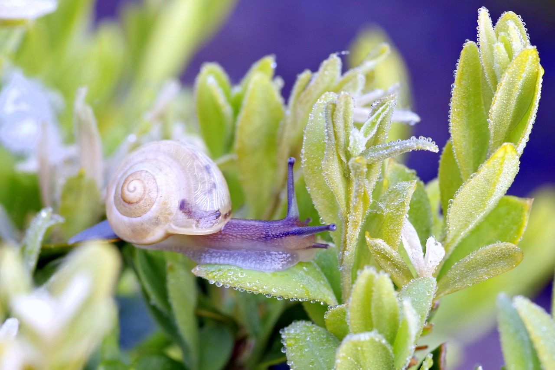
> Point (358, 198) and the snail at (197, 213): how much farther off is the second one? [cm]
2.1 cm
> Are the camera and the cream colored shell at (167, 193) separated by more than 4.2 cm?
yes
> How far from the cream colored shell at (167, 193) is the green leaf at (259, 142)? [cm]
1.3 cm
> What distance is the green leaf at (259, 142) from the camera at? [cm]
9.9 cm
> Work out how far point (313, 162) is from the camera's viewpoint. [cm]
8.4 cm
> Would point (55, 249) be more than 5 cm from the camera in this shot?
yes
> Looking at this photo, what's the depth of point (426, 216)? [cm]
8.8 cm
